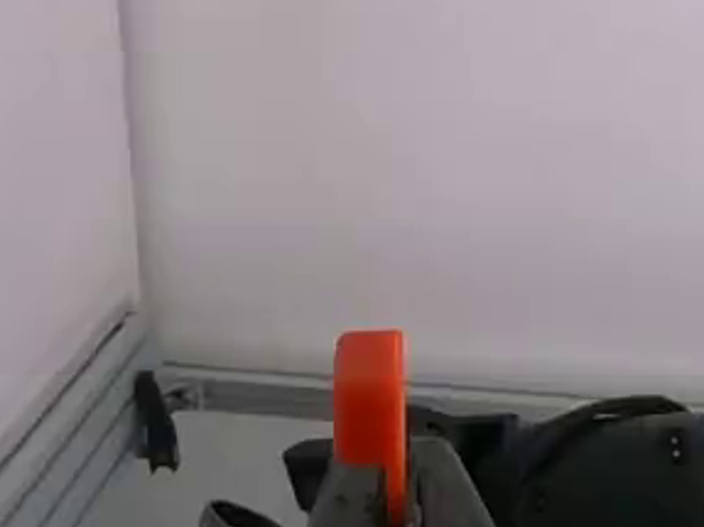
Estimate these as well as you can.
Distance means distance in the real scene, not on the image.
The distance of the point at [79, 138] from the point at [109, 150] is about 6 cm.
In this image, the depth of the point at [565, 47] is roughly 85 cm.
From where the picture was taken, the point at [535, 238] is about 93 cm away.
